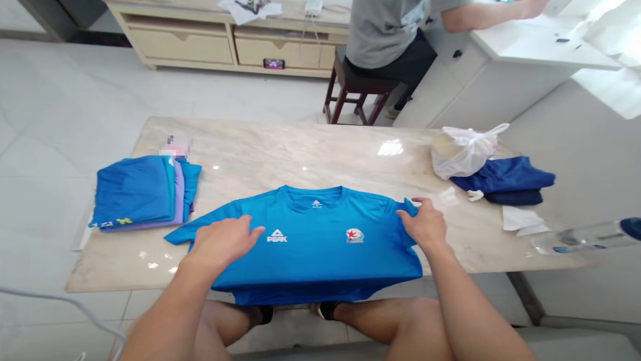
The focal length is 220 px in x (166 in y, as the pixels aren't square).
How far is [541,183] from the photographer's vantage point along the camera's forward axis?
0.704 m

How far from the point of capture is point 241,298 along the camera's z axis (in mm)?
606

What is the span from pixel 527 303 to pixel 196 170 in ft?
4.990

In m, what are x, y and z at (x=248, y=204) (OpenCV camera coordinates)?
(-0.196, 0.088, 0.589)

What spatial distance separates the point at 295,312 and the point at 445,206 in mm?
755

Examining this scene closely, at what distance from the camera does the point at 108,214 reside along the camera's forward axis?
0.467 m

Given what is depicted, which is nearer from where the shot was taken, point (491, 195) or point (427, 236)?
point (427, 236)

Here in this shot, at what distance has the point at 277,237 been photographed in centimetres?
52.9

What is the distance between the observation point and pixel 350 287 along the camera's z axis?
0.660 meters

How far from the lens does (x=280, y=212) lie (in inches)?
23.01

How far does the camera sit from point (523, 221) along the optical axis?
649mm

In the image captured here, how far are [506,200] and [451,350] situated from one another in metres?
0.647

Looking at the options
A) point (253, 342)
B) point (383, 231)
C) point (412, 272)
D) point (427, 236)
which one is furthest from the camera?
point (253, 342)

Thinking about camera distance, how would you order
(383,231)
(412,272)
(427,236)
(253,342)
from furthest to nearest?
1. (253,342)
2. (383,231)
3. (412,272)
4. (427,236)

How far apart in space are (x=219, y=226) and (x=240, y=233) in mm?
40

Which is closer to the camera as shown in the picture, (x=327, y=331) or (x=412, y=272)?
(x=412, y=272)

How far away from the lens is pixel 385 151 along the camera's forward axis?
0.807 m

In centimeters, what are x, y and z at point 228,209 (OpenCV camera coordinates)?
(-24.6, 10.4, 56.8)

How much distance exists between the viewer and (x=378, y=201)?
0.647m

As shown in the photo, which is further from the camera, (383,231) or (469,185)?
(469,185)

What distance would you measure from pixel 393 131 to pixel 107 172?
0.912 m

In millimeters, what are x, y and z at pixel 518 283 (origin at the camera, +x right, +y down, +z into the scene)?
(933, 649, 991)

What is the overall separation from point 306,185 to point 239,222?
1.059 ft
